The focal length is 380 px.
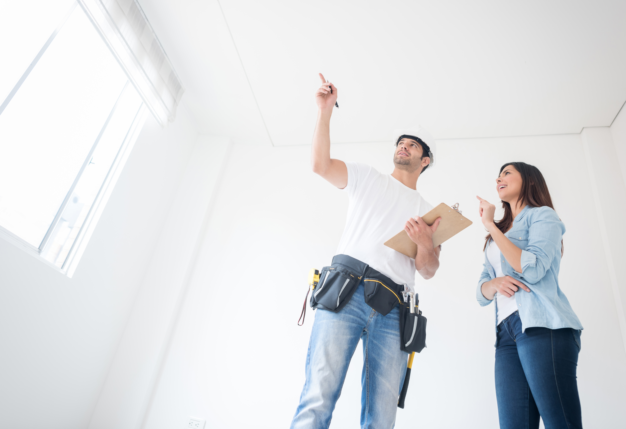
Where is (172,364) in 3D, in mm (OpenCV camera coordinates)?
(-958, 1022, 2564)

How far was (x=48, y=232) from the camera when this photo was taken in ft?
6.73

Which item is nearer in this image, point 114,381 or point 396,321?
point 396,321

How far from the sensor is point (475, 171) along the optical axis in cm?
269

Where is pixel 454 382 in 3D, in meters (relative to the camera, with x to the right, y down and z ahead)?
(0.81, 0.95, 2.13)

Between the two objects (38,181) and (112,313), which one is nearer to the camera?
(38,181)

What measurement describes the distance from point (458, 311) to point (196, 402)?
5.78 ft

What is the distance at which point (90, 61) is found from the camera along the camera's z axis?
2.20 metres

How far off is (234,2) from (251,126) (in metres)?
1.05

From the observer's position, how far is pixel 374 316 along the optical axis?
4.14 ft

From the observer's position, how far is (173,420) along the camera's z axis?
2.40 m

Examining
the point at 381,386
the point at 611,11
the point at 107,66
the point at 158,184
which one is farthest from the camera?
the point at 158,184

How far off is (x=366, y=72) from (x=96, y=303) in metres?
2.27

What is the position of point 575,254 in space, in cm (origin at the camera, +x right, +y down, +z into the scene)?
(160, 24, 228)

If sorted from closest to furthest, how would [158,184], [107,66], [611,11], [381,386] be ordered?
[381,386], [611,11], [107,66], [158,184]

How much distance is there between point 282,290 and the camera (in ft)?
8.69

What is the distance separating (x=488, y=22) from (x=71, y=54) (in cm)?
229

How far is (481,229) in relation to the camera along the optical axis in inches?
98.8

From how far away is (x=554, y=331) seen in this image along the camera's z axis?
1244mm

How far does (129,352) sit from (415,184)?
220 centimetres

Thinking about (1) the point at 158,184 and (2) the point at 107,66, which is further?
(1) the point at 158,184

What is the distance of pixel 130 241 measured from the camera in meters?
2.60

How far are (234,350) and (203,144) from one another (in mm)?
1765
